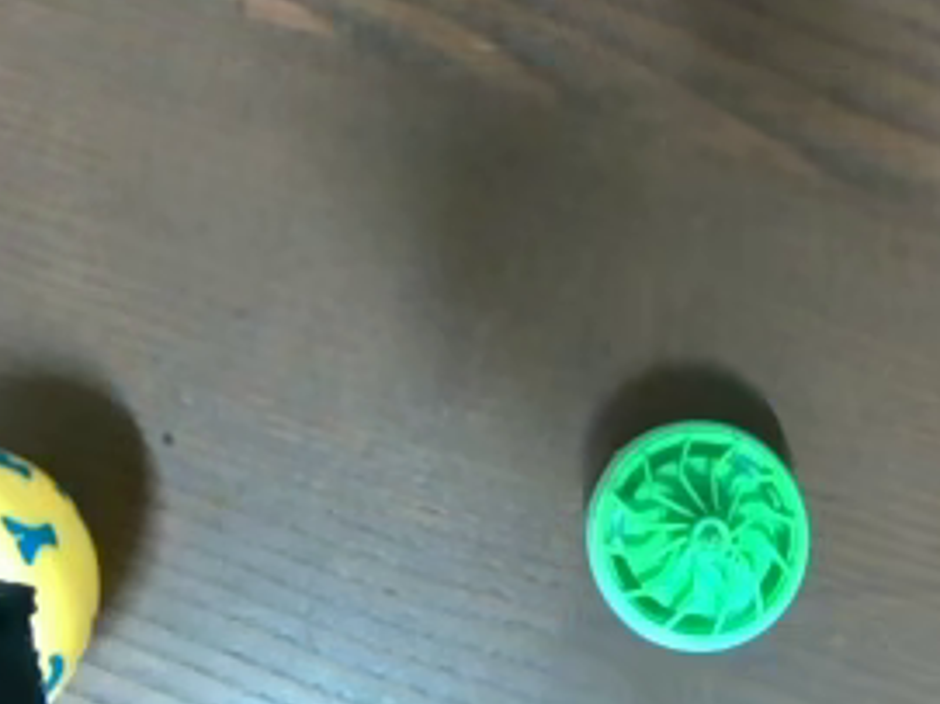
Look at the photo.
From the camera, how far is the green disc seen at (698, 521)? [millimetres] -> 258
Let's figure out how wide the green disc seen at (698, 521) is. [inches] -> 2.0
